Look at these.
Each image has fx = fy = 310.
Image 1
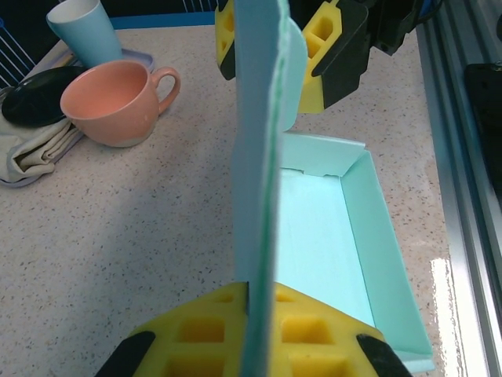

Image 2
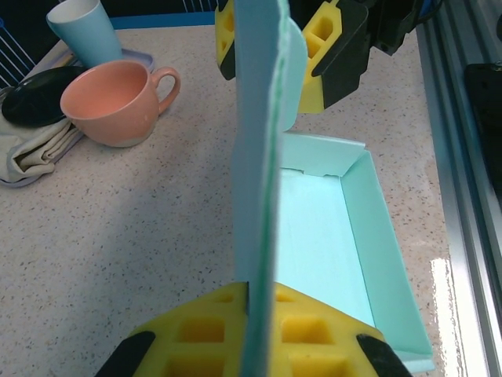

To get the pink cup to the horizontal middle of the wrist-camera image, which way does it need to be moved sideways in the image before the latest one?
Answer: Right.
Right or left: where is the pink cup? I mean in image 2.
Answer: Left.
